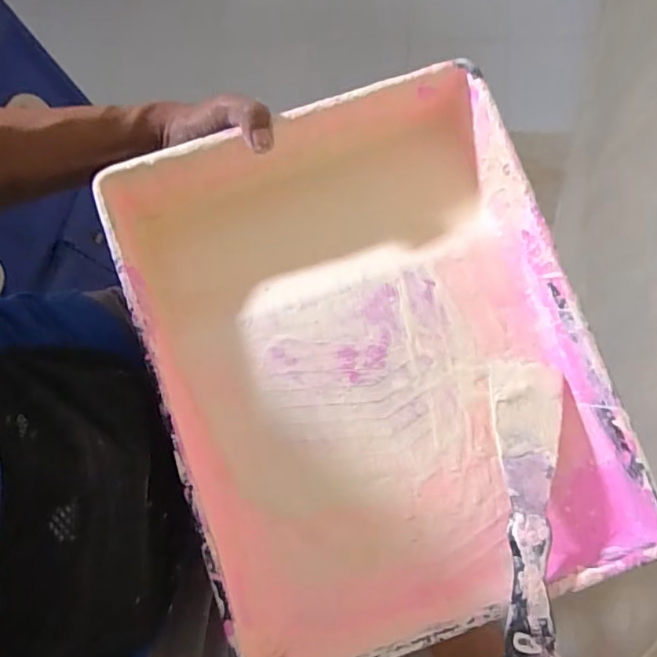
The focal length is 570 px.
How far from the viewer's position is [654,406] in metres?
1.127

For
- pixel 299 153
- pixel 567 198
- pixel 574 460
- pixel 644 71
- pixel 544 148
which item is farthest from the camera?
pixel 544 148

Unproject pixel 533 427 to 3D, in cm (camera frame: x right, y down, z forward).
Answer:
(13.6, 6.6, 38.1)

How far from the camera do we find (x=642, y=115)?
66.20 inches

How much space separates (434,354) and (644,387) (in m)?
0.964

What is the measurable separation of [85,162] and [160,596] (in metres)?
0.321

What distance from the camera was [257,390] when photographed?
0.397m

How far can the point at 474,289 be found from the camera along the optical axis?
16.52 inches

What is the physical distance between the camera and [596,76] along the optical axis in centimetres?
222.6

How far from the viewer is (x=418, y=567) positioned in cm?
36.1

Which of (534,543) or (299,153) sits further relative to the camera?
(299,153)

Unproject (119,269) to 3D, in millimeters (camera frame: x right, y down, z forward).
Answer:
(-137, -38, 371)

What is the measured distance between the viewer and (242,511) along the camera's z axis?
1.212ft

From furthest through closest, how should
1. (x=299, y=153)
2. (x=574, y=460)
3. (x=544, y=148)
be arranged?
(x=544, y=148) → (x=299, y=153) → (x=574, y=460)

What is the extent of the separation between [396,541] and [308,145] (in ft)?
0.949

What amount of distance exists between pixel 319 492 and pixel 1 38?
3.872 ft

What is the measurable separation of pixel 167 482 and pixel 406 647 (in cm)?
18.6

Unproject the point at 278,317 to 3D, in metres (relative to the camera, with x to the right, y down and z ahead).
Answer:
(-0.037, -0.008, 0.413)

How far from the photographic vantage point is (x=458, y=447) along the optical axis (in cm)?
38.8

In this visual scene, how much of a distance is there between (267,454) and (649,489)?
242 millimetres

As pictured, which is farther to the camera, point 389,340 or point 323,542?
point 389,340

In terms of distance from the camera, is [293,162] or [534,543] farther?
[293,162]

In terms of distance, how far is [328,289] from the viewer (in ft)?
1.385
